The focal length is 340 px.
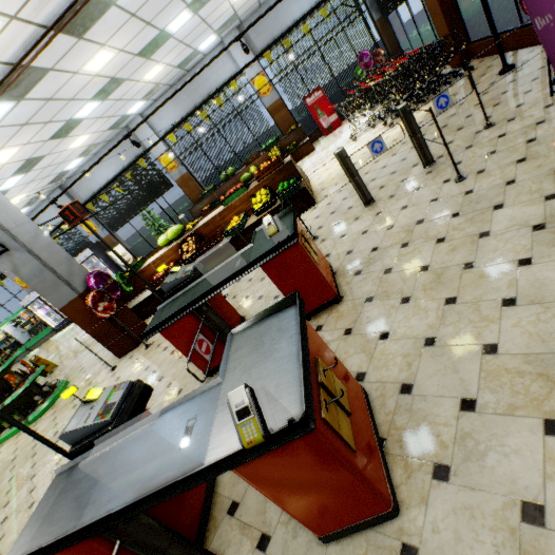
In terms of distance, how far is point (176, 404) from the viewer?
7.23 ft

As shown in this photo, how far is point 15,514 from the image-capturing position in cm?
484

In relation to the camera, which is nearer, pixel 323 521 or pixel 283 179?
pixel 323 521

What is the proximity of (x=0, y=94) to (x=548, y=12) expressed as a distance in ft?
25.9

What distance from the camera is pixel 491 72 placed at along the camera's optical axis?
6869 millimetres

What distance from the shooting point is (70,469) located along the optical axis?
2.48m

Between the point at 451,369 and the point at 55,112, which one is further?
the point at 55,112

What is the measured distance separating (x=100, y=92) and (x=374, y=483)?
11227mm

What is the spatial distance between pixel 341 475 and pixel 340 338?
5.78 ft

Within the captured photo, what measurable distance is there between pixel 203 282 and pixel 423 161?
3.77 meters

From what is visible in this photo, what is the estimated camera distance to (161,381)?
5211 mm

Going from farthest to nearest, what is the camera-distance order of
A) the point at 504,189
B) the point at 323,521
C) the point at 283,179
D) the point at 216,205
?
1. the point at 216,205
2. the point at 283,179
3. the point at 504,189
4. the point at 323,521

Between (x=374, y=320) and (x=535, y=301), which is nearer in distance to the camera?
(x=535, y=301)

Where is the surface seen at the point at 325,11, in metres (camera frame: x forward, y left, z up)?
(12.45, -1.79, 9.71)

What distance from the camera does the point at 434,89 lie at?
7.93 meters

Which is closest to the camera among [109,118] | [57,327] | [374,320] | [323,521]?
[323,521]

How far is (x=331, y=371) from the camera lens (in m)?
2.00

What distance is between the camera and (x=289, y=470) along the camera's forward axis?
1.60 meters

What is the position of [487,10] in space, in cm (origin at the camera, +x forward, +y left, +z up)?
(588, -374, 473)

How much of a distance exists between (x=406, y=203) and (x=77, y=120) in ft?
32.9

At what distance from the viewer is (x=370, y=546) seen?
178 centimetres

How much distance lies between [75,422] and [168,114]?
573 inches

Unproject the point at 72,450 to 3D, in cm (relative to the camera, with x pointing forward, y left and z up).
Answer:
(250, 147, -125)
